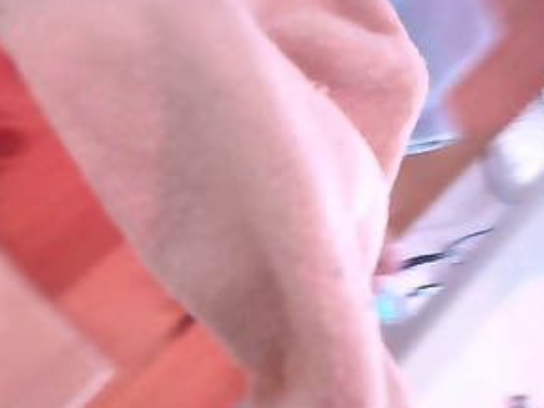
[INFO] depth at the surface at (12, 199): 0.30 m.
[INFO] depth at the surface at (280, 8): 0.15 m.
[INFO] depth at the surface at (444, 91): 0.39 m.
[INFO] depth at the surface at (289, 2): 0.16 m.
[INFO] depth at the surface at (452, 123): 0.39 m.
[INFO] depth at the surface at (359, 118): 0.16 m.
